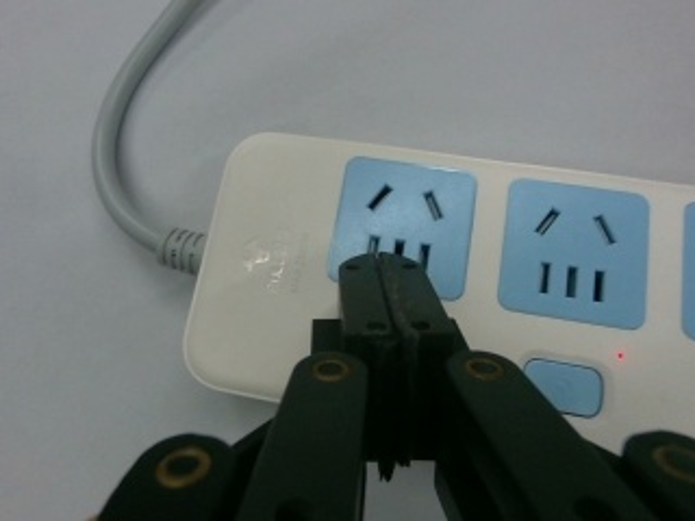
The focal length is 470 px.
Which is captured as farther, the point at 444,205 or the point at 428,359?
the point at 444,205

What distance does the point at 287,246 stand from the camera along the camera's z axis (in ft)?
0.403

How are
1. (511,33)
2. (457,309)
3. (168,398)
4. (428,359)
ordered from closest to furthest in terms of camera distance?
(428,359) < (457,309) < (168,398) < (511,33)

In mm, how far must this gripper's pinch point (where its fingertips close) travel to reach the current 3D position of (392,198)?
26

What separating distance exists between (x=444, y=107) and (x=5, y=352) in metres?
0.167

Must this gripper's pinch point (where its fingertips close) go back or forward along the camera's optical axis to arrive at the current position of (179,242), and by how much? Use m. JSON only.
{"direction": "forward", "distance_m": 0.019}

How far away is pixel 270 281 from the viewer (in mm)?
121

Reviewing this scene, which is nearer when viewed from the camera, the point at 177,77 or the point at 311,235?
the point at 311,235

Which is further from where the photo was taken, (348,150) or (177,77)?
(177,77)

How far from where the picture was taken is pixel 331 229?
12.3cm

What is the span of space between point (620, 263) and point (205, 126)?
13.6 cm

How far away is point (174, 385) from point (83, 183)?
7.9 centimetres

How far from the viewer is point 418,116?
162 millimetres

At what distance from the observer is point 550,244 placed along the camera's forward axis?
0.119 meters

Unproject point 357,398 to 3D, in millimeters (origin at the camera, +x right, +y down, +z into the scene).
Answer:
(1, 19, 65)

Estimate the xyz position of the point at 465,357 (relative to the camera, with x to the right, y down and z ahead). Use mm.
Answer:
(19, 15, 75)

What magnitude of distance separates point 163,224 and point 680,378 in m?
0.154

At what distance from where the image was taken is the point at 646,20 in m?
0.164

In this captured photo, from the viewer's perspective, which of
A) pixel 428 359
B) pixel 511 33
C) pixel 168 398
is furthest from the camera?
pixel 511 33

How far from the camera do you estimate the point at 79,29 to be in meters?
0.179

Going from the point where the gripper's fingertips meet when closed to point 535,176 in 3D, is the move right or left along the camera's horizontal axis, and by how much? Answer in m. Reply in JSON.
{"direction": "right", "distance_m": 0.041}

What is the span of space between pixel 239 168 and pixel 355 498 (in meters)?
0.100

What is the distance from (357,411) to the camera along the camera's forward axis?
62 millimetres

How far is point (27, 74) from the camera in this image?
176mm

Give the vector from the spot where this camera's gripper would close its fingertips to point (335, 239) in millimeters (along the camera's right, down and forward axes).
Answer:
(-11, -13, 9)

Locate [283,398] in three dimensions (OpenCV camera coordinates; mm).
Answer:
(-9, 19, 65)
